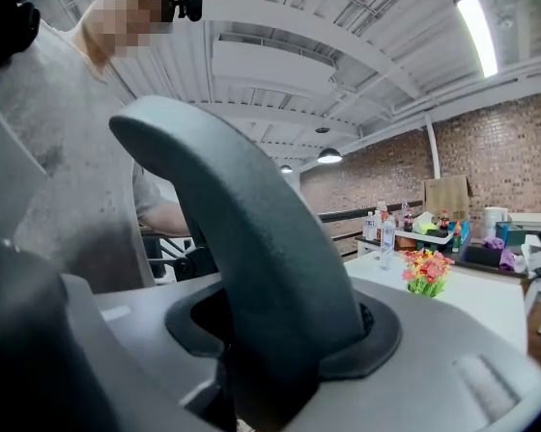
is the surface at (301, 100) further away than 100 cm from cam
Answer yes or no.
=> yes
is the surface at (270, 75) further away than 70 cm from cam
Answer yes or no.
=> yes
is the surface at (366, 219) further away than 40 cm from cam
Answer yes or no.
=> yes
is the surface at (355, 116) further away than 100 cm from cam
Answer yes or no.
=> yes
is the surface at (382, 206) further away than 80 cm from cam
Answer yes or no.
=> yes
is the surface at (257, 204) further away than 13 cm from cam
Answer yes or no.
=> no
